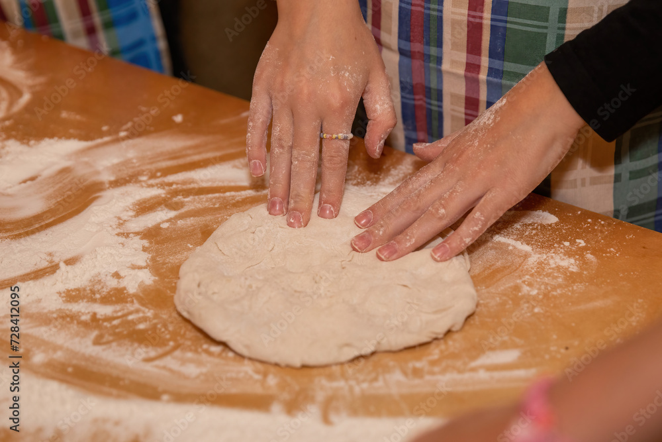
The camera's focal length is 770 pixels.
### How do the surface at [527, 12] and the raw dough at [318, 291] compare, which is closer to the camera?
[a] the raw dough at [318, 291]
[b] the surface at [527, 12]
[a] the raw dough at [318, 291]

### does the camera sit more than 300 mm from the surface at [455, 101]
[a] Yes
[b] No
[a] Yes

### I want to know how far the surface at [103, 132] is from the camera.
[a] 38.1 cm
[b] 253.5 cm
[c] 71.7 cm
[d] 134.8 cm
[c] 71.7 cm

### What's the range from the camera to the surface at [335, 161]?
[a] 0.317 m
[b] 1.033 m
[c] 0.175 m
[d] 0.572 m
[d] 0.572 m

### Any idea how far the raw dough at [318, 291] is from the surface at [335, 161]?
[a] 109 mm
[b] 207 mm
[a] 109 mm

